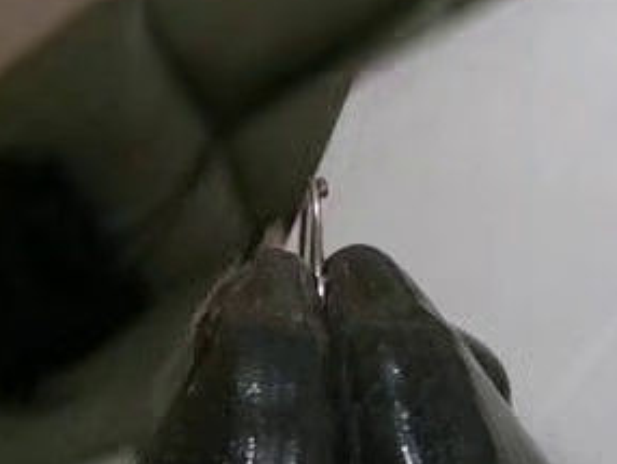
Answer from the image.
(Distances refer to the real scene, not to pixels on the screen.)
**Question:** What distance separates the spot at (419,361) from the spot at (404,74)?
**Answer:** From the spot at (419,361) to the spot at (404,74) it is 681 millimetres.

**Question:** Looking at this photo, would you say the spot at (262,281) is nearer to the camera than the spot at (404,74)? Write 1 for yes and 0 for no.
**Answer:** 1

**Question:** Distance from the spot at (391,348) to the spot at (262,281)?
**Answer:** The real-world distance between the spot at (262,281) and the spot at (391,348) is approximately 18 millimetres.

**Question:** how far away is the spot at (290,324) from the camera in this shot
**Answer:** The photo places the spot at (290,324) at a depth of 72 millimetres.

